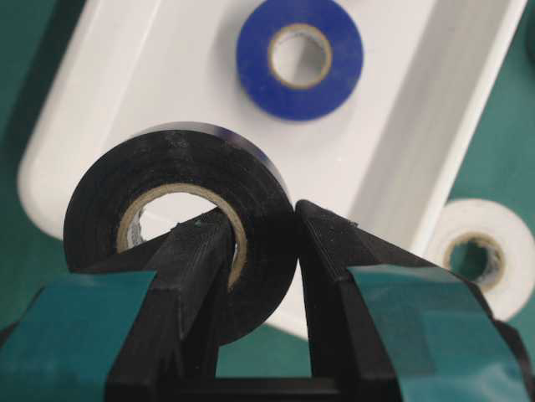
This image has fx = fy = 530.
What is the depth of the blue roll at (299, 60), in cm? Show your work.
Real span: about 7.5 cm
Endpoints: (236, 60), (362, 60)
Span in pixels = 362 - 236 = 126 px
Distance from the camera = focal length * real span / span in pixels = 530 * 7.5 / 126 = 31.5 cm
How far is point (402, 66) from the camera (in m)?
0.34
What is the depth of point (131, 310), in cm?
9.1
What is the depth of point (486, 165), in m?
0.34
